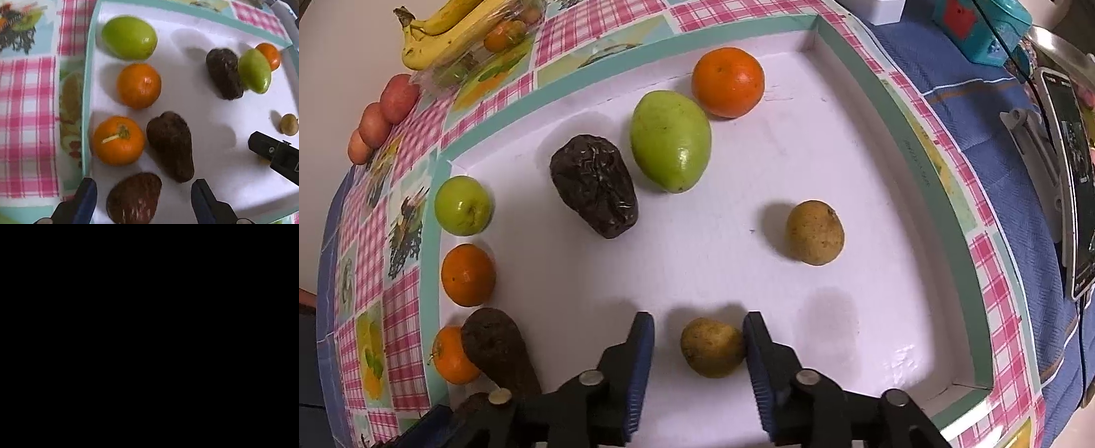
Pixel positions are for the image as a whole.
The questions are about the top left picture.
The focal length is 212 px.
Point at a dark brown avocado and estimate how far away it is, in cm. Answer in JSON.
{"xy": [134, 200], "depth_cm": 13.0}
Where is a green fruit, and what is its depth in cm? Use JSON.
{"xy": [129, 37], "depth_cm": 16.5}
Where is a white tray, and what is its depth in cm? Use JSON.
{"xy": [240, 185], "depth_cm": 18.4}
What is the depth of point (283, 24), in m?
0.319
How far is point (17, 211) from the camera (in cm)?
13.2
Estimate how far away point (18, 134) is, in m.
0.151
